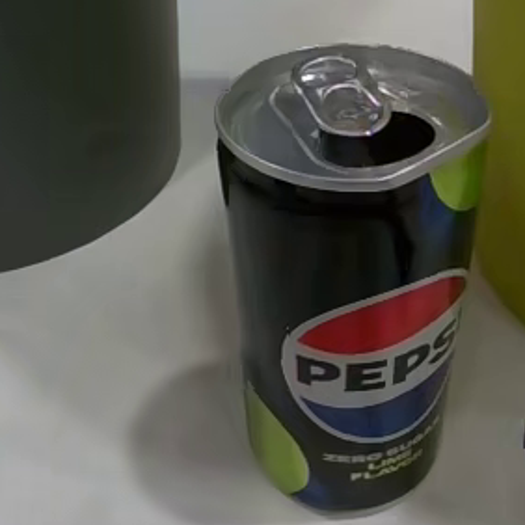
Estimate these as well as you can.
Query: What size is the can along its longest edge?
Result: 11.2 centimetres
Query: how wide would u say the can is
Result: 4.7 centimetres
